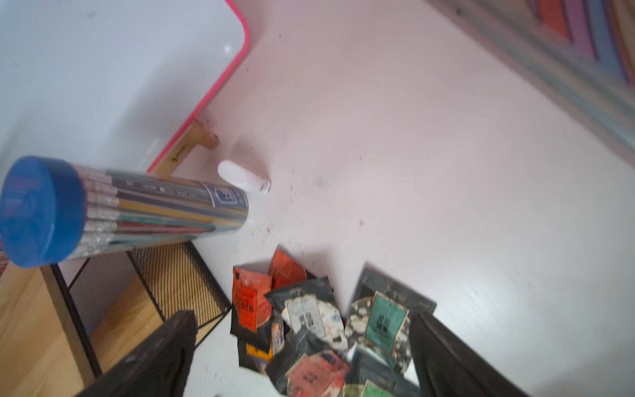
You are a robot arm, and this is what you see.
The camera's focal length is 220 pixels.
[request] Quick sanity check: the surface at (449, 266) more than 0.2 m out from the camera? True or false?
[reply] True.
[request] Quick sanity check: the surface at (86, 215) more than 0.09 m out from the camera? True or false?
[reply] True.
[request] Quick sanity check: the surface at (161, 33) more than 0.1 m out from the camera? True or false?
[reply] True.
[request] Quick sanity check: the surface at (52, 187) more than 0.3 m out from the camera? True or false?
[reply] False.
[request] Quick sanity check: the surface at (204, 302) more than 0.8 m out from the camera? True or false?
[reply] False.
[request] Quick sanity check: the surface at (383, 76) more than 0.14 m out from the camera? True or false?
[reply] True.
